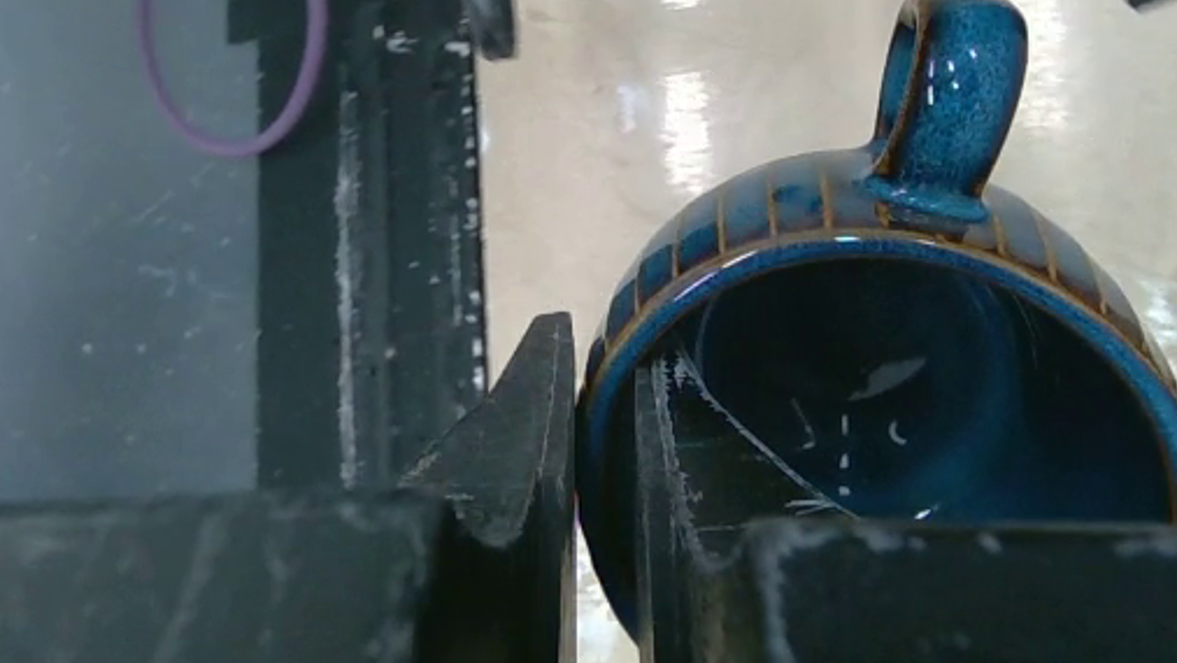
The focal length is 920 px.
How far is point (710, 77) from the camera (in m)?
0.368
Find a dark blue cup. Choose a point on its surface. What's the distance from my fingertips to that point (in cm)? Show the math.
Where the fingertips would meet: at (609, 336), depth ≈ 14.9 cm
Dark blue cup: at (896, 329), depth ≈ 15.0 cm
Ahead = object depth − fingertip depth = 15.0 − 14.9 = 0.1 cm
Right of the fingertips ≈ 4.7 cm
Down from the fingertips ≈ -0.1 cm
Total distance = √(ahead² + right² + down²) = √(0.1² + 4.7² + (-0.1)²) = 4.7 cm
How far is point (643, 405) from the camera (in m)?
0.102
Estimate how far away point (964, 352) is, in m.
0.147
